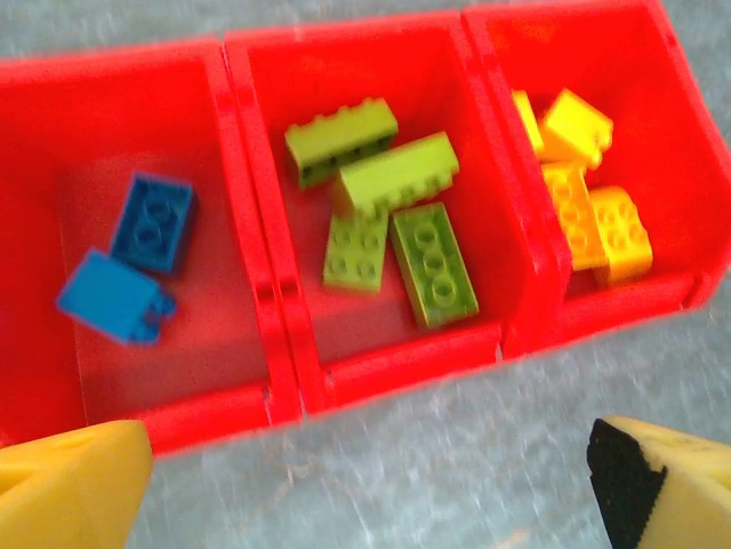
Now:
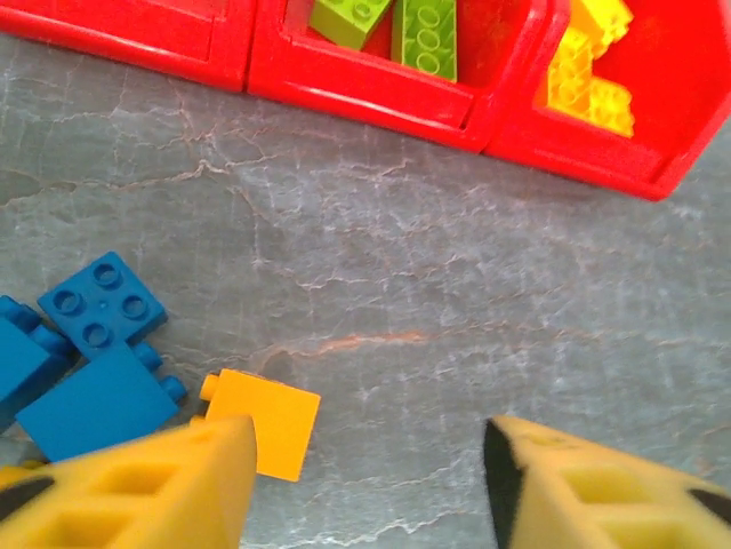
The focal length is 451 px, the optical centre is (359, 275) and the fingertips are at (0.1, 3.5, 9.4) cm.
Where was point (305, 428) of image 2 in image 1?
out of view
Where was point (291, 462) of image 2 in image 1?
out of view
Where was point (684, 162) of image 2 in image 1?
[715, 276]
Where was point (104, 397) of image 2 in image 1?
out of view
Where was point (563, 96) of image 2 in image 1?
[573, 247]
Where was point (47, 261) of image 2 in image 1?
out of view
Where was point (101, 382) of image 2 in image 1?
out of view
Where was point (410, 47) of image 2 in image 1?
[421, 277]
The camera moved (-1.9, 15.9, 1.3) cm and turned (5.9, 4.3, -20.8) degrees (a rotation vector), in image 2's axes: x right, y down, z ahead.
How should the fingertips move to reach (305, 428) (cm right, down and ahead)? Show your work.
Same point in image 1: out of view, so can't triangulate
Depth by eye ≈ 16.8 cm
Right of the camera = (x - centre x) * depth / focal length = (305 - 359) * 16.8 / 451 = -2.0 cm
Down from the camera = (y - centre y) * depth / focal length = (428 - 275) * 16.8 / 451 = 5.7 cm
Offset = (right, down, depth) - fingertips = (-2.0, 5.7, 16.8) - (0.1, 3.5, 9.4) = (-2.1, 2.2, 7.4) cm
Is that point where the fingertips would close? no
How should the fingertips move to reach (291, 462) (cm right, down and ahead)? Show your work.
Same point in image 1: out of view, so can't triangulate
Depth by eye ≈ 16.3 cm
Right of the camera = (x - centre x) * depth / focal length = (291 - 359) * 16.3 / 451 = -2.5 cm
Down from the camera = (y - centre y) * depth / focal length = (462 - 275) * 16.3 / 451 = 6.8 cm
Offset = (right, down, depth) - fingertips = (-2.5, 6.8, 16.3) - (0.1, 3.5, 9.4) = (-2.6, 3.3, 6.9) cm
Is that point where the fingertips would close? no
